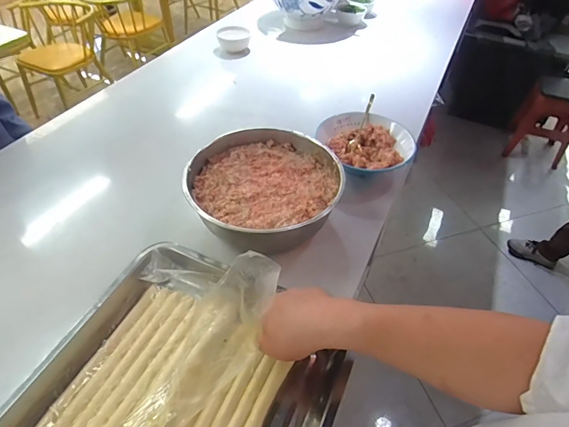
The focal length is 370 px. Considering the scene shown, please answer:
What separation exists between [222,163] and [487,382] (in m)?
0.52

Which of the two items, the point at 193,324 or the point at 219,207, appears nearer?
the point at 193,324

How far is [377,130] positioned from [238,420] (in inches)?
25.29

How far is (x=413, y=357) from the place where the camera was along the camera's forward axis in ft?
1.22

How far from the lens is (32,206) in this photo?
0.81m

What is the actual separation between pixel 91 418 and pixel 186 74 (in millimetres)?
1093

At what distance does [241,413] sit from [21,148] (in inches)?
30.78

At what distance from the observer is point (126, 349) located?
0.49 metres

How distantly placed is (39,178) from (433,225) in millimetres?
2252

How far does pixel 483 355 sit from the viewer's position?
0.35 meters

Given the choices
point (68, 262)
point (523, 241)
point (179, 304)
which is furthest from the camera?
point (523, 241)

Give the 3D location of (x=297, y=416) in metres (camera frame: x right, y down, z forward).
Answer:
(0.016, 0.254, 0.464)

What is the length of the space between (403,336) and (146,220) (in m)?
0.52

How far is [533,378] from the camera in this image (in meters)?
0.34

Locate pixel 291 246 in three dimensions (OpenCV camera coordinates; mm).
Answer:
(11, 54, 617)

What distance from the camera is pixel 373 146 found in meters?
0.83

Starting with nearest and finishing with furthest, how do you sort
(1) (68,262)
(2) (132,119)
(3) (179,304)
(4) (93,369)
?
(4) (93,369) → (3) (179,304) → (1) (68,262) → (2) (132,119)

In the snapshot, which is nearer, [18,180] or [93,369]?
[93,369]

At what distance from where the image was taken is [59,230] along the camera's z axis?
74.3cm

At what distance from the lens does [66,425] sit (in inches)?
16.84

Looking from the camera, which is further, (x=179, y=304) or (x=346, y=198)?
(x=346, y=198)

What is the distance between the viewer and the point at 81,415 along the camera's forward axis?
1.427 feet

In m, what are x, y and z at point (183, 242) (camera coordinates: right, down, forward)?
(-0.175, 0.050, 0.645)
